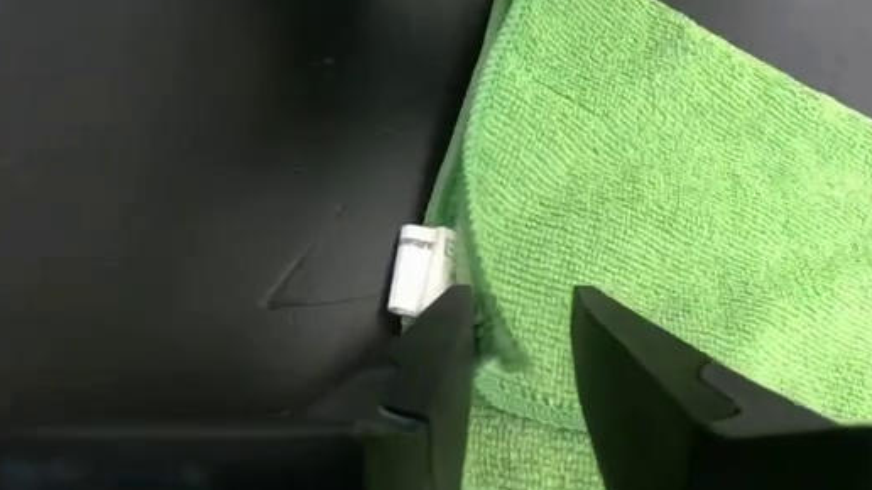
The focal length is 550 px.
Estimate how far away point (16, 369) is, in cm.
9.8
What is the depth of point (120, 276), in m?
0.110
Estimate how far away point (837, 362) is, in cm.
17.5
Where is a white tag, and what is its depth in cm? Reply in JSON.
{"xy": [416, 272], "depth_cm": 12.6}
